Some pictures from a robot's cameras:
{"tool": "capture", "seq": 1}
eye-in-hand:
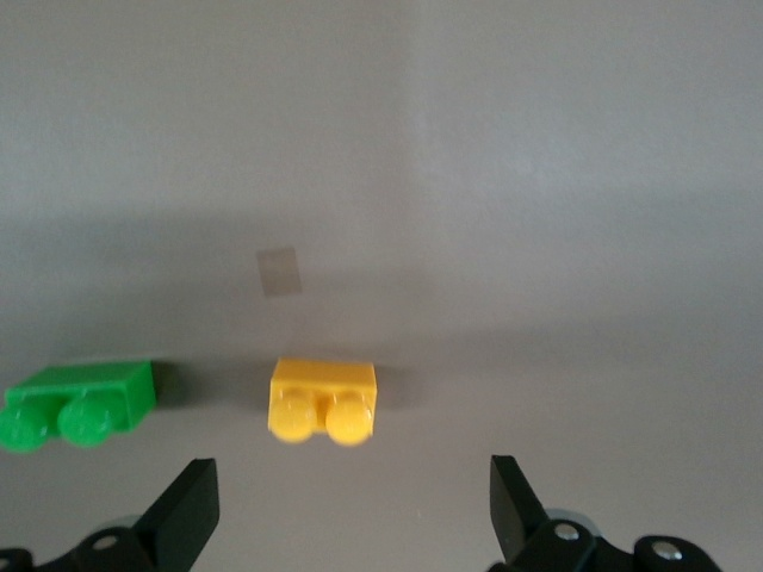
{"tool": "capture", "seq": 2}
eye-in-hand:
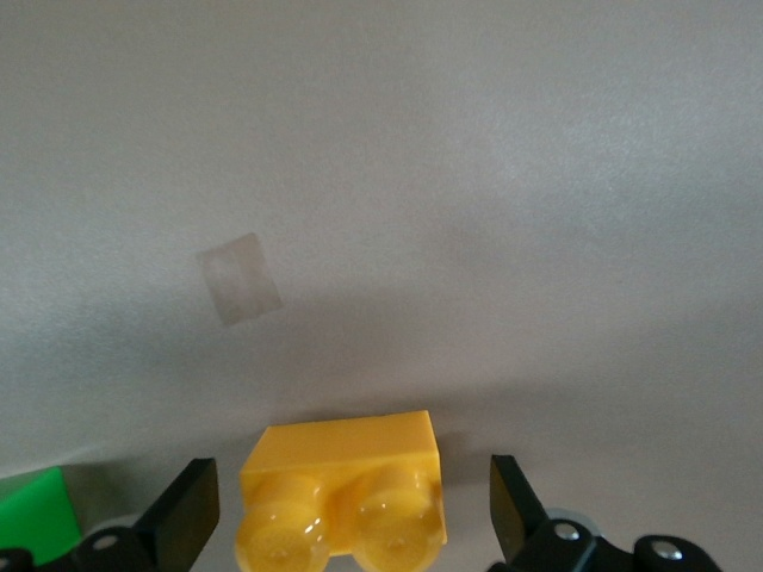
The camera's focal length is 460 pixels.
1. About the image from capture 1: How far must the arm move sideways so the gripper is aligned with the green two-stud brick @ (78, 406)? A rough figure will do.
6 inches to the left.
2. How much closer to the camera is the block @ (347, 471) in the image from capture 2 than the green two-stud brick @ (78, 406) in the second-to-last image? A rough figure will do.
4 inches.
